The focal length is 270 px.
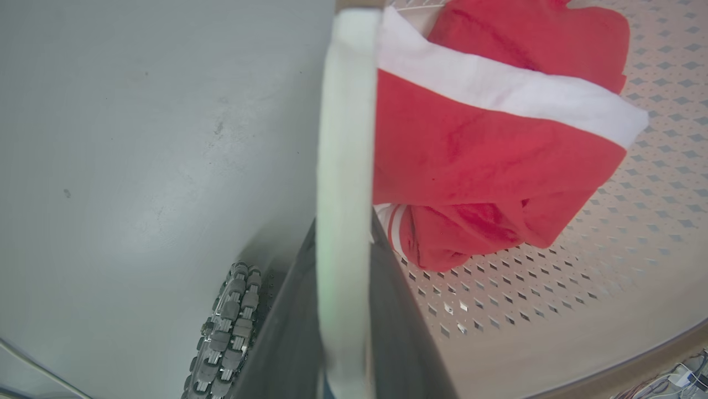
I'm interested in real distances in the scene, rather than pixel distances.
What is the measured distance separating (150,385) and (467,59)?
756mm

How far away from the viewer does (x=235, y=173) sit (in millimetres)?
425

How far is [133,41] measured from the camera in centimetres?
35.4

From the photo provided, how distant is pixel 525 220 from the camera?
0.21 meters

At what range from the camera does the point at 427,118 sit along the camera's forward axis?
0.19 meters

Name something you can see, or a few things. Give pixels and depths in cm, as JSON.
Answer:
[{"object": "garment", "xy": [476, 144], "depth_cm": 18.4}]

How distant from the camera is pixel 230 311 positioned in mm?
379

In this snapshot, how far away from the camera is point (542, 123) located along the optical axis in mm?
181

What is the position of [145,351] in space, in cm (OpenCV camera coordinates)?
(-39.0, 30.3, 49.1)

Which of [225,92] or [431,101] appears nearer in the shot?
[431,101]

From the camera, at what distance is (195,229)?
0.44 metres

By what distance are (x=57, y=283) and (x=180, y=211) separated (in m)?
0.25

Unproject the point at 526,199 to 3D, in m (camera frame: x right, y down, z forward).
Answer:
(0.132, 0.006, 0.201)

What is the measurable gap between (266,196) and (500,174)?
353 millimetres

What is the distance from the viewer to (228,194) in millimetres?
432

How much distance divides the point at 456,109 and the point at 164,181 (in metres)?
0.43

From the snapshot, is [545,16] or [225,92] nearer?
[545,16]
